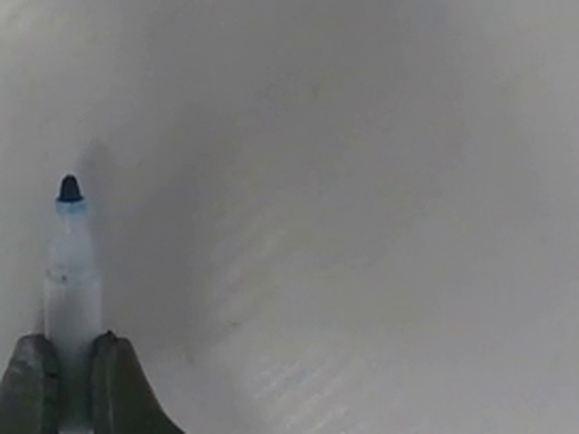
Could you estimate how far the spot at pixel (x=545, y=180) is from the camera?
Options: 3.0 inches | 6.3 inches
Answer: 6.3 inches
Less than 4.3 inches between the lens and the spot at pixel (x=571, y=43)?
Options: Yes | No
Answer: No
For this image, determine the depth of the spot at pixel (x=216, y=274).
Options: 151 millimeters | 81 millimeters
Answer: 151 millimeters
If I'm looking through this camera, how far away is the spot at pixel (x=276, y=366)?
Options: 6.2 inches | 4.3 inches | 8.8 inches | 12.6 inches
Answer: 6.2 inches
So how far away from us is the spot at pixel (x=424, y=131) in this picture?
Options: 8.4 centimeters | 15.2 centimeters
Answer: 15.2 centimeters
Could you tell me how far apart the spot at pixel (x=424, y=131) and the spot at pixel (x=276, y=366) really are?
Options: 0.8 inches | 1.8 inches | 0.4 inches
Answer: 1.8 inches
